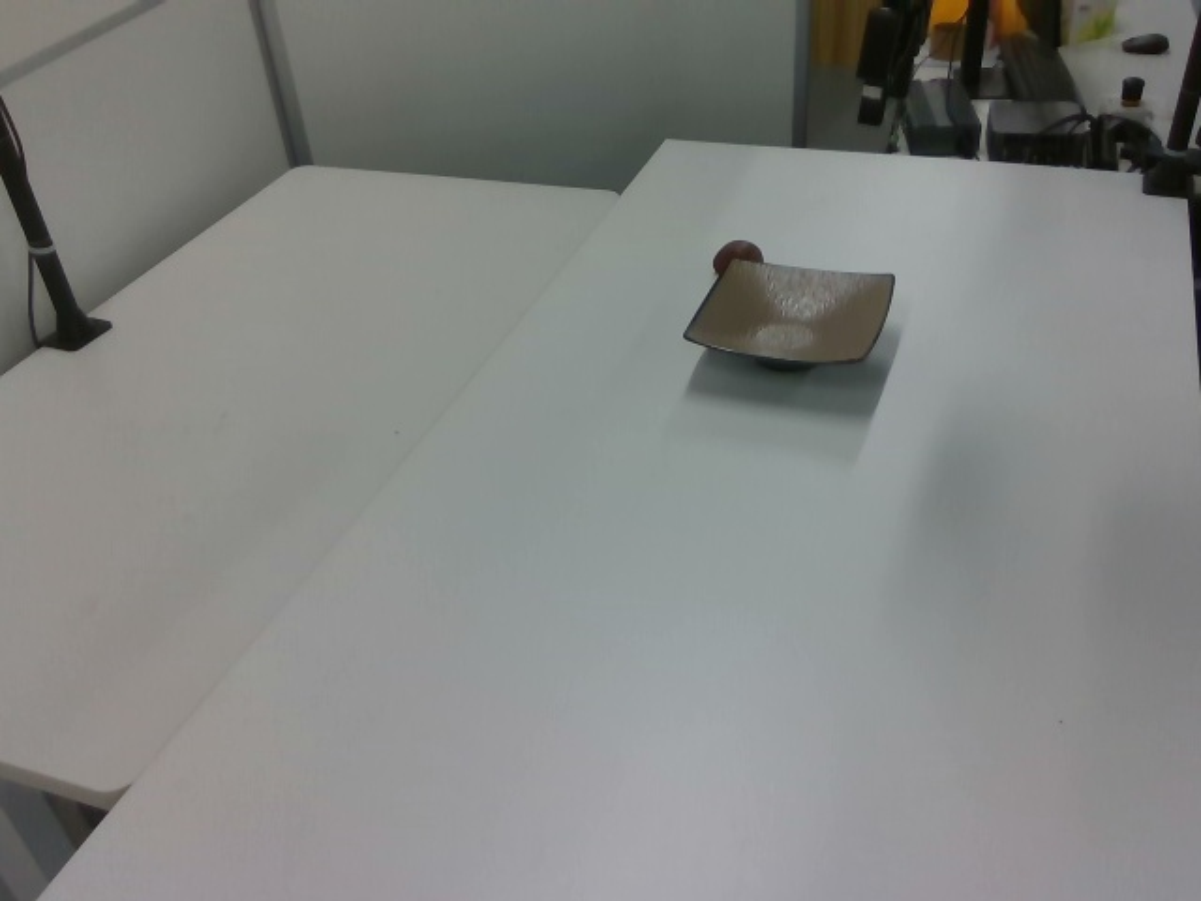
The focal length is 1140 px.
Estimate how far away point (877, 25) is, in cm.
98.3
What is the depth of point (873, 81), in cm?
100.5
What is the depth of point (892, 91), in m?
1.116
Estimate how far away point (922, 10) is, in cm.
103.3
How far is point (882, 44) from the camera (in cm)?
98.6
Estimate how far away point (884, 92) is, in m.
1.028
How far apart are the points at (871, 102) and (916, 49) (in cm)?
10.3
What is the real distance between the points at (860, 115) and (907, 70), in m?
0.096
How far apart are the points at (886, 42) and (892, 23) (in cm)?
1.6
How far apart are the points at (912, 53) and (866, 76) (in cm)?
11.7
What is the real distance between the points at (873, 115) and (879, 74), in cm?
4.4
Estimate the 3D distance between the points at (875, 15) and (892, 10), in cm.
3.2
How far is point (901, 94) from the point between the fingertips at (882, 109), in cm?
4.4
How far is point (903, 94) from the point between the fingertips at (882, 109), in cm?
4.4
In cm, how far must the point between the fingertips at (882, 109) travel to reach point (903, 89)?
4.5
